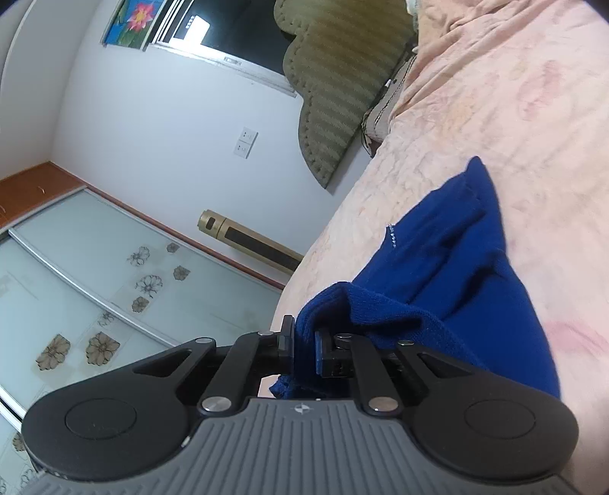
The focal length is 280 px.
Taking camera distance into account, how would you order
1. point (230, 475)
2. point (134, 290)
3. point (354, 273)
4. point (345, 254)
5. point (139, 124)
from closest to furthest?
1. point (230, 475)
2. point (354, 273)
3. point (345, 254)
4. point (134, 290)
5. point (139, 124)

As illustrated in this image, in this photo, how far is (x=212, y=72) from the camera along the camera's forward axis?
1355 millimetres

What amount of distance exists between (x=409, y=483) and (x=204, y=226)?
5.218 feet

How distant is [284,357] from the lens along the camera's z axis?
9.5 cm

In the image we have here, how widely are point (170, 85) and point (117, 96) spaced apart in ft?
1.46

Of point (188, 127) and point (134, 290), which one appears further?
point (188, 127)

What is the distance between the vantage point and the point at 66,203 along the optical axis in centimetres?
142.8

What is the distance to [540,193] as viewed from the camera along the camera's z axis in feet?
0.52

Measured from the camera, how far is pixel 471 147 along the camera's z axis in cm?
28.1

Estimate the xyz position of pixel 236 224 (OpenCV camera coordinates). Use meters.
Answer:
(-0.356, -0.166, 1.533)

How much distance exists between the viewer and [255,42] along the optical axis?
128.8 centimetres

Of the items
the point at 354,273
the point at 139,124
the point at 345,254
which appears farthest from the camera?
the point at 139,124

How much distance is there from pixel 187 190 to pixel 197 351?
71.18 inches

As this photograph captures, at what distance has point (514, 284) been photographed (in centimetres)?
16.0

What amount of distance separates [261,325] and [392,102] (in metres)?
1.31

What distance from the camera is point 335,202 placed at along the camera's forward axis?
1629 millimetres

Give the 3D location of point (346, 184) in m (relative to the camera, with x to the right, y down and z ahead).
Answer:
(0.261, -0.400, 1.575)

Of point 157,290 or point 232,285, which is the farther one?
point 232,285

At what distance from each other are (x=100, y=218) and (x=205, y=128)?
0.91 meters

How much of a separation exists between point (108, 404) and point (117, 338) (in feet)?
4.30

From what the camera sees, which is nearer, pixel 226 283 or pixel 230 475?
pixel 230 475

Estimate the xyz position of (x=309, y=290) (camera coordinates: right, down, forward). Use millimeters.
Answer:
(21, 90, 714)

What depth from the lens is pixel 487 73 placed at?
27.5 centimetres
